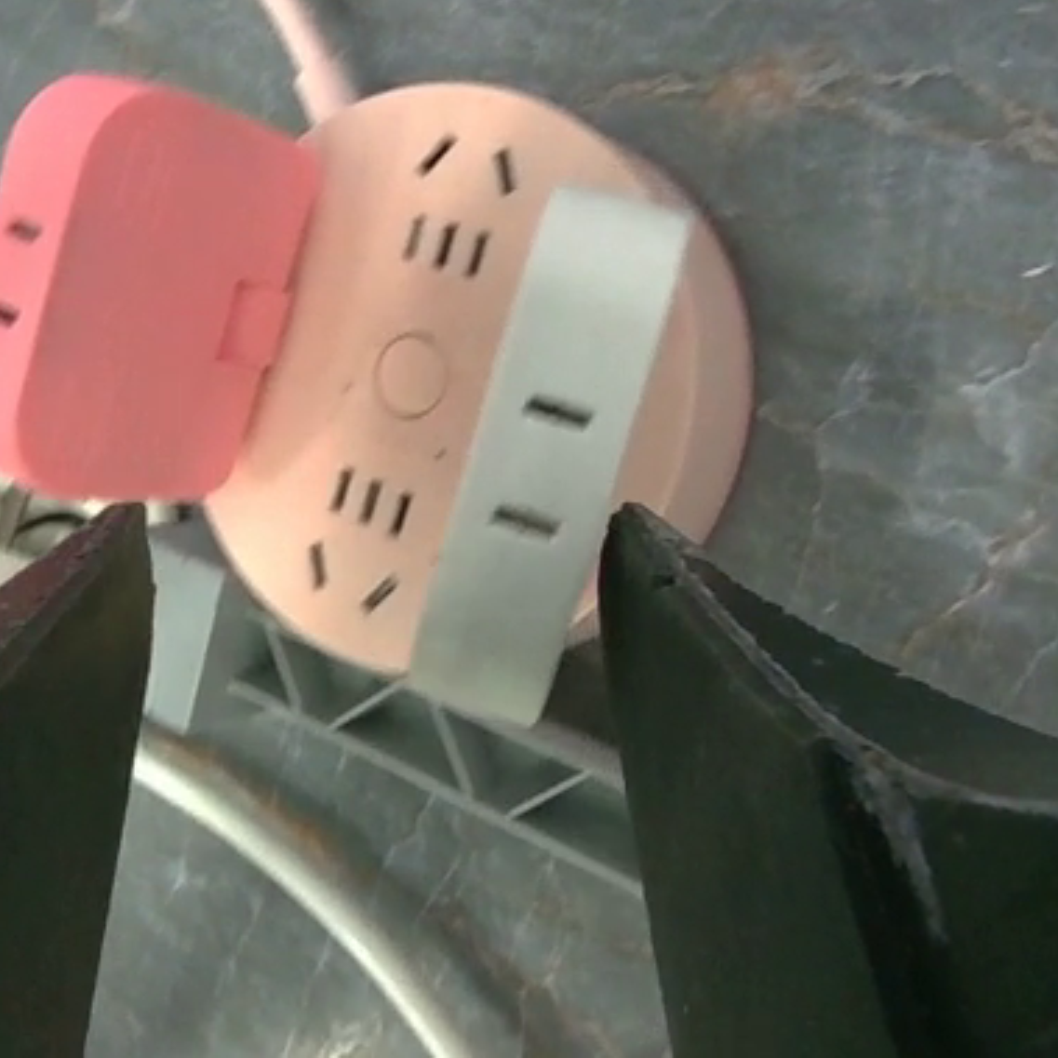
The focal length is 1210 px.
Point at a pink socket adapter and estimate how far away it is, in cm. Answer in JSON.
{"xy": [372, 333], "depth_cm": 20.9}
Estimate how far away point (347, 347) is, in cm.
21.2
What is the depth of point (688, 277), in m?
0.180
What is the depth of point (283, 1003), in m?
0.247
